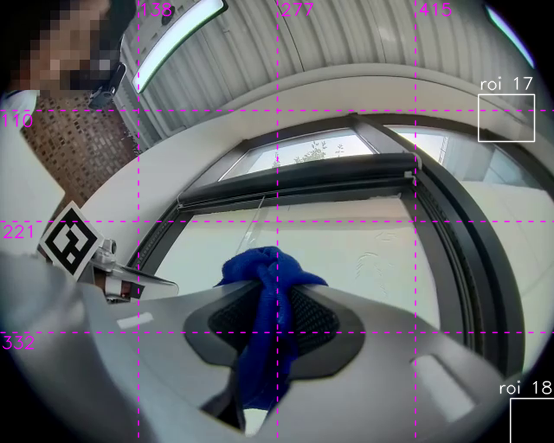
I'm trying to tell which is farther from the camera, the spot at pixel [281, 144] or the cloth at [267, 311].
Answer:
The spot at pixel [281, 144]
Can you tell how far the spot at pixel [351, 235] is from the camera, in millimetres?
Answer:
~262 mm
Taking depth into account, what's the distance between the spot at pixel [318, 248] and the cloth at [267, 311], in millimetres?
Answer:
~203 mm
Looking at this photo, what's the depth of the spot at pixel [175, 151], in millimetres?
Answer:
~548 mm
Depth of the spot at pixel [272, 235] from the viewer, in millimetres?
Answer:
~337 mm
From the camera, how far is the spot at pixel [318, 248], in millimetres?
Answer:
~270 mm
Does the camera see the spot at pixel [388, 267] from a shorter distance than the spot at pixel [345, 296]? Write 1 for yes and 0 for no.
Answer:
0
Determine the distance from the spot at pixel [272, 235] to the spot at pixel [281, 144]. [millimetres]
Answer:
~965 mm
